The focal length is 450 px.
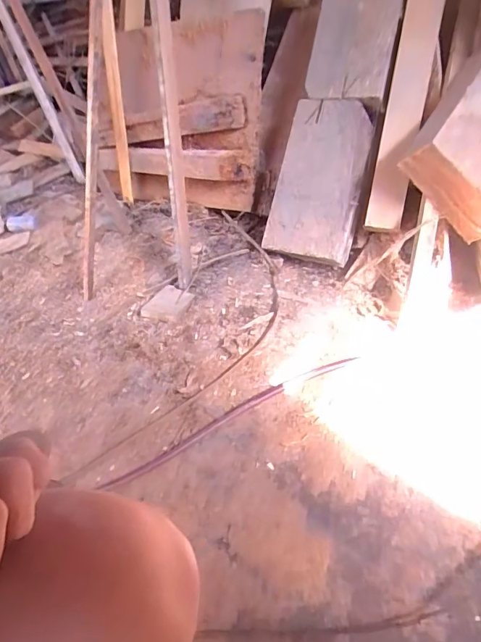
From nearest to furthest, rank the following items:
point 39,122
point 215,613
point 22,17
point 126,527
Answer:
point 126,527
point 215,613
point 22,17
point 39,122

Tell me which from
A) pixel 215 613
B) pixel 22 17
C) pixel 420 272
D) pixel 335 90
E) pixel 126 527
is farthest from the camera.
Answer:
pixel 22 17

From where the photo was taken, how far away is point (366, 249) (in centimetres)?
102.5

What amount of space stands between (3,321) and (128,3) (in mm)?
911

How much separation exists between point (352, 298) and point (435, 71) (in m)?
0.637

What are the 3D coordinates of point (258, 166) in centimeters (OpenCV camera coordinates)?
(4.8, -42.2, 122.9)

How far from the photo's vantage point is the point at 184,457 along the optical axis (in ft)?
2.369

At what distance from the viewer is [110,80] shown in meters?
1.199

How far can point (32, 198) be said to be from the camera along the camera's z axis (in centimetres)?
155.3

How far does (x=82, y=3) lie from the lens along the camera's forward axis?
1801mm

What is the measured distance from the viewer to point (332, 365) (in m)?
0.836

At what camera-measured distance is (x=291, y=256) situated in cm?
106.7

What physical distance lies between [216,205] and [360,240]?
439 millimetres

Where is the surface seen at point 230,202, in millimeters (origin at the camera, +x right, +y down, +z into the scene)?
(-27, -331, 1257)

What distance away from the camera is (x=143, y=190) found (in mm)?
1406

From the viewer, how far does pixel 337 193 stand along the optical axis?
991mm

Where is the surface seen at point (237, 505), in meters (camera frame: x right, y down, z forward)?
(-0.004, 0.268, 0.654)

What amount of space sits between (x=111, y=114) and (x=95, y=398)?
847 mm

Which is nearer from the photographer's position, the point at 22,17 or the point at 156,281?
the point at 156,281

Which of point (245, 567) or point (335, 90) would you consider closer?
point (245, 567)

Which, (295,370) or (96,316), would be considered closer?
(295,370)

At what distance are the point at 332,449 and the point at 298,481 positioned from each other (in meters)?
0.077

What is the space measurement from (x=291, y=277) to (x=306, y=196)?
190mm
